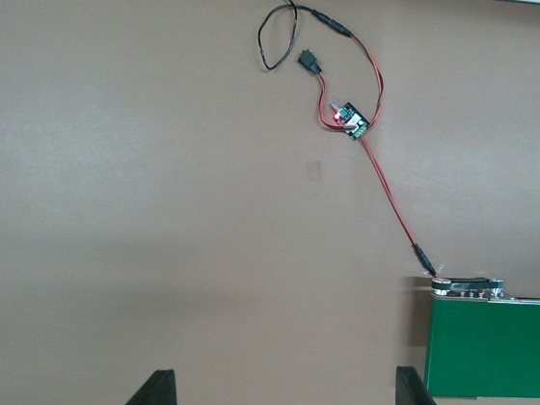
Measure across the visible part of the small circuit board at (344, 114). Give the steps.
Actual span ≈ 6.4 cm
Opposite edges: (333, 103), (362, 132)
Span in the image = √((362 - 333)² + (132 - 103)²) = 41 px
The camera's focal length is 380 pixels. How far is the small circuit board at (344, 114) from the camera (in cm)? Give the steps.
Distance = focal length · actual span / span in the image = 380 · 6.4 / 41 = 59.3 cm
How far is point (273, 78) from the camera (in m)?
0.564
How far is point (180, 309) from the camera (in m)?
0.594
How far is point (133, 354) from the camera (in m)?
0.598
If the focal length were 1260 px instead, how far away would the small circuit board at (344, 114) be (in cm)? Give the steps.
Distance = focal length · actual span / span in the image = 1260 · 6.4 / 41 = 196.7 cm
